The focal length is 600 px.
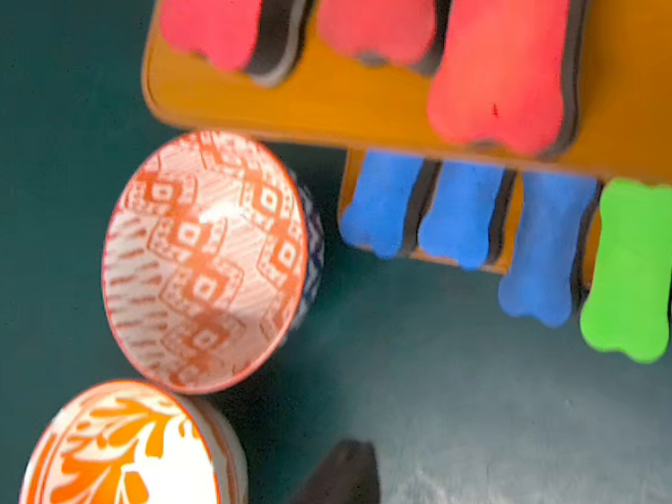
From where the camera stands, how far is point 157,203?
361 millimetres

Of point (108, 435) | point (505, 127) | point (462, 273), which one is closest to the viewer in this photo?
point (505, 127)

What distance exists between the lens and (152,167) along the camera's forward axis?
35.5cm

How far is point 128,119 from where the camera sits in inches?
17.16

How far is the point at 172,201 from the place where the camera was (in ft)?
1.196

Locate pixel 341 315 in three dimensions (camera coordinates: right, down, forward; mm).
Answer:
(7, 31, 354)

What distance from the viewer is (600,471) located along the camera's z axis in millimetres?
281

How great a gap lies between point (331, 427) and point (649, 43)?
263 mm

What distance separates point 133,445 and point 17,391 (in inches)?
4.62

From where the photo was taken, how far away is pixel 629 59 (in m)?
0.147

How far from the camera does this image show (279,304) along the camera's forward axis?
34.9 cm

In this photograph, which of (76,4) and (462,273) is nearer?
(462,273)

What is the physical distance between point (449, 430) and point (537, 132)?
8.33 inches

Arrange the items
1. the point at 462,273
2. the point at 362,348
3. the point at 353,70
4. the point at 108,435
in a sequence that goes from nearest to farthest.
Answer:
1. the point at 353,70
2. the point at 462,273
3. the point at 362,348
4. the point at 108,435

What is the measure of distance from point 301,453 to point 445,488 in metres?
0.083

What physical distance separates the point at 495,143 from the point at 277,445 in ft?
0.851

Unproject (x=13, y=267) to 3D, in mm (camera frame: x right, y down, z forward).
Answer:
(-197, 3, 475)

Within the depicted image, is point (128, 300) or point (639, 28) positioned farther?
point (128, 300)

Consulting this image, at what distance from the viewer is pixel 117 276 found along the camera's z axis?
35.8 cm

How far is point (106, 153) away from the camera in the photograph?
0.443 meters

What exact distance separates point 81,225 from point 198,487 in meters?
0.174

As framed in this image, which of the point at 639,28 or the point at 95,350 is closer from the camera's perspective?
the point at 639,28

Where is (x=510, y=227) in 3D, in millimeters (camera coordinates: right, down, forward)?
(85, -10, 286)
